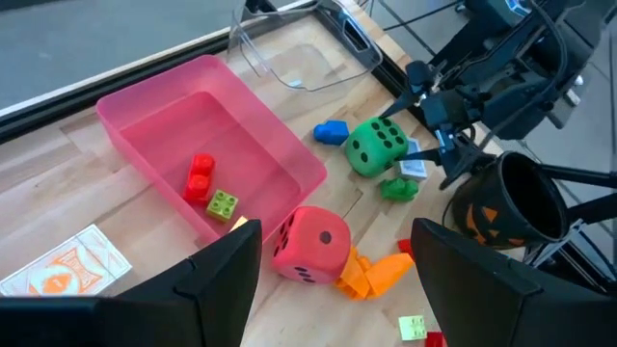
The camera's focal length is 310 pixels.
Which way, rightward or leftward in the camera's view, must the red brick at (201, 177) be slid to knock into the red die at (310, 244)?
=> rightward
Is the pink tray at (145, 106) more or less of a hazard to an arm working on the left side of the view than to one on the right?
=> more
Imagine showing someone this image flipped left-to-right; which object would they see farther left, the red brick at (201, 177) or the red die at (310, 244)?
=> the red die
